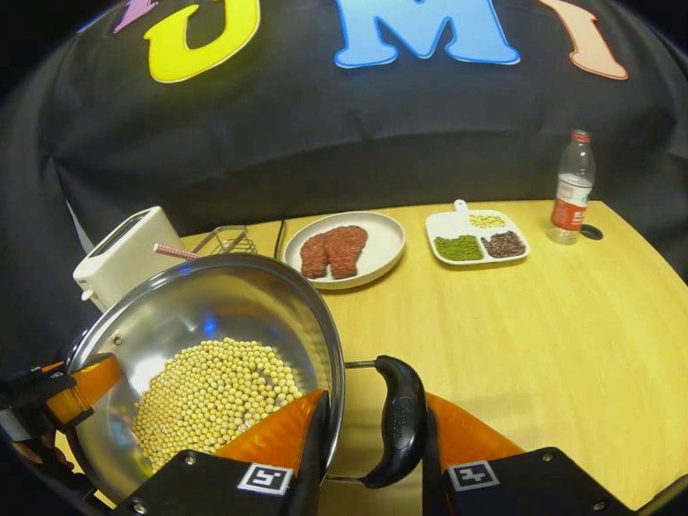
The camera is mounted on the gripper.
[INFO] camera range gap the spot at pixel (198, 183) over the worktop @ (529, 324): 322mm
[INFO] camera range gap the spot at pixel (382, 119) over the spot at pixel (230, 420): 315mm
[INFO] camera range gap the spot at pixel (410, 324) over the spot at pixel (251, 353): 125mm
